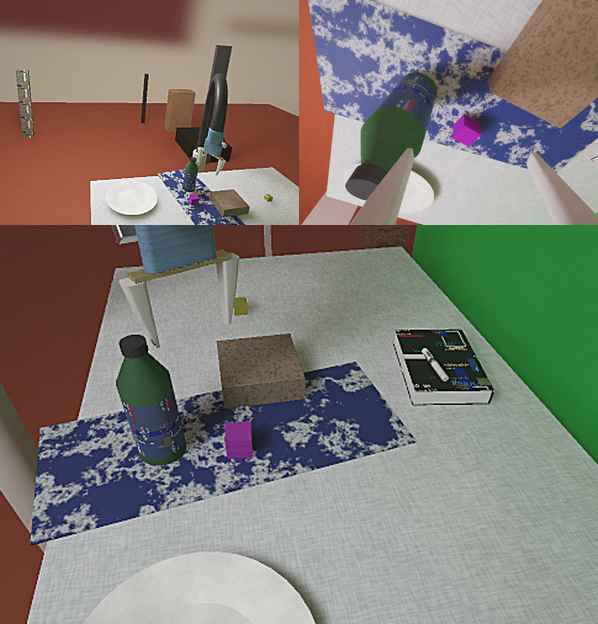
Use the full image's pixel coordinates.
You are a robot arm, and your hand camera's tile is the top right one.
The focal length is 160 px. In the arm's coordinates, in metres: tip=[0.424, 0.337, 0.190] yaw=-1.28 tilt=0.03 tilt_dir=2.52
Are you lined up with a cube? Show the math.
Cube: pixel (466, 130)
Where the gripper would land: (466, 84)
Gap right in the picture ≈ 0.005 m
Gap up in the picture ≈ -0.067 m
Picture right, in the arm's axes = (cos(yaw), sin(yaw)) = (cos(-1.28), sin(-1.28)) = (0.287, -0.958)
Picture up, in the arm's axes = (-sin(yaw), cos(yaw)) = (0.958, 0.287)
Move = gap right × picture right + gap up × picture up = 0.005 × (0.287, -0.958) + (-0.067) × (0.958, 0.287) = (-0.063, -0.024) m
Target = tip + move = (0.424, 0.337) + (-0.063, -0.024) = (0.361, 0.313) m
Distance to move = √((-0.063)² + (-0.024)²) = 0.067 m
Lined up (within 0.02 m)? 0.067 ≥ 0.02, so no
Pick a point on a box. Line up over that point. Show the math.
Box: pixel (552, 61)
Where the gripper would land: (466, 84)
Gap right in the picture ≈ 0.098 m
Gap up in the picture ≈ 0.048 m
Picture right, in the arm's axes = (cos(yaw), sin(yaw)) = (cos(-1.28), sin(-1.28)) = (0.287, -0.958)
Picture up, in the arm's axes = (-sin(yaw), cos(yaw)) = (0.958, 0.287)
Move = gap right × picture right + gap up × picture up = 0.098 × (0.287, -0.958) + 0.048 × (0.958, 0.287) = (0.074, -0.080) m
Target = tip + move = (0.424, 0.337) + (0.074, -0.080) = (0.498, 0.257) m
Distance to move = √(0.074² + (-0.080)²) = 0.109 m
Lined up before moving (within 0.02 m)? 0.109 ≥ 0.02, so no
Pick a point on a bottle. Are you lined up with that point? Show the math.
Bottle: pixel (393, 132)
Where the gripper would land: (466, 84)
Gap right in the picture ≈ -0.069 m
Gap up in the picture ≈ 0.008 m, ignoring height (the point only appears below the landing spot because of the viewpoint)
Picture right, in the arm's axes = (cos(yaw), sin(yaw)) = (cos(-1.28), sin(-1.28)) = (0.287, -0.958)
Picture up, in the arm's axes = (-sin(yaw), cos(yaw)) = (0.958, 0.287)
Move = gap right × picture right + gap up × picture up = -0.069 × (0.287, -0.958) + 0.008 × (0.958, 0.287) = (-0.012, 0.068) m
Target = tip + move = (0.424, 0.337) + (-0.012, 0.068) = (0.412, 0.405) m
Distance to move = √((-0.012)² + 0.068²) = 0.069 m
Lined up (within 0.02 m)? 0.069 ≥ 0.02, so no
